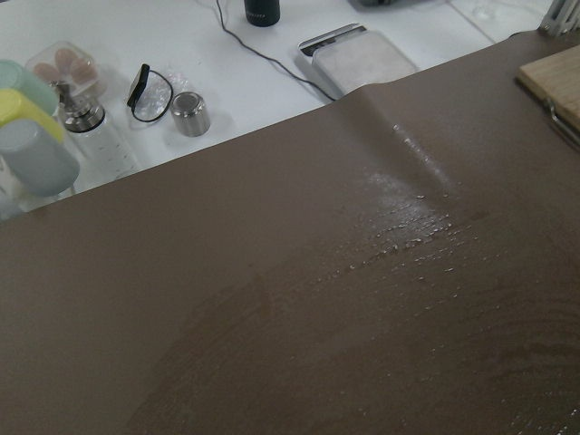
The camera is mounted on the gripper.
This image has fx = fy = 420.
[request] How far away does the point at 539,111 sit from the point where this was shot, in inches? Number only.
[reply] 22.2
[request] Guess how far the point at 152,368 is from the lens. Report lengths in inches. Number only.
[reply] 16.5
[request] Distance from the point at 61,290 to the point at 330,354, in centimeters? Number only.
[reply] 30.0
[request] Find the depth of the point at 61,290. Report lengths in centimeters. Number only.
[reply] 46.3
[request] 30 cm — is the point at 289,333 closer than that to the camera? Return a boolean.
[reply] false
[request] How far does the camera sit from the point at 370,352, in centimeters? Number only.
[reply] 42.0
